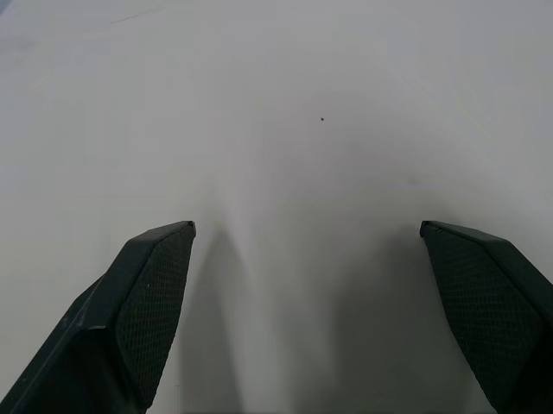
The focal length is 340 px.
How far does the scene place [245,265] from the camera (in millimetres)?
115

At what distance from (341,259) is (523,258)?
1.95 inches

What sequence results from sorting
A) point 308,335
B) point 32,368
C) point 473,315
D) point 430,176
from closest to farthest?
point 32,368
point 473,315
point 308,335
point 430,176

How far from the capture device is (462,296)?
0.261 feet

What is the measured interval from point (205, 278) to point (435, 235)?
0.073m

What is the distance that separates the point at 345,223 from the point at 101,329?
8.1 cm

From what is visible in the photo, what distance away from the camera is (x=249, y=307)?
0.105 m

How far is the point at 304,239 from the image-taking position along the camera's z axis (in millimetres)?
116

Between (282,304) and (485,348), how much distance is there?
0.053 meters

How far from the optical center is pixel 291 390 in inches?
3.54

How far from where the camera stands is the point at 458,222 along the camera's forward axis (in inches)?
4.23

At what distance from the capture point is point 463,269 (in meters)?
0.079

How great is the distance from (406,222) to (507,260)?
4.3cm

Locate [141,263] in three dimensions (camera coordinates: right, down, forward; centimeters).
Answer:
(-2.7, 1.1, 6.7)

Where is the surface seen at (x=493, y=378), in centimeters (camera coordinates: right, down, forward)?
(4.4, 3.4, 6.8)

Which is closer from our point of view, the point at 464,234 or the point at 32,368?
the point at 32,368

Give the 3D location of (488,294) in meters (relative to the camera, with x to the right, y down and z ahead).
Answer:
(0.044, 0.018, 0.069)

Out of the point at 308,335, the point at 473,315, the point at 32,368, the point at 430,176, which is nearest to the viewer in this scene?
the point at 32,368

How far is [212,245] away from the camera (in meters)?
0.123

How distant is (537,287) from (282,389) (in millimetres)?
64

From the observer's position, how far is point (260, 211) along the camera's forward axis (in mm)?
127

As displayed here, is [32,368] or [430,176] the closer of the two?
[32,368]

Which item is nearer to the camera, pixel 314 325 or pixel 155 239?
pixel 155 239
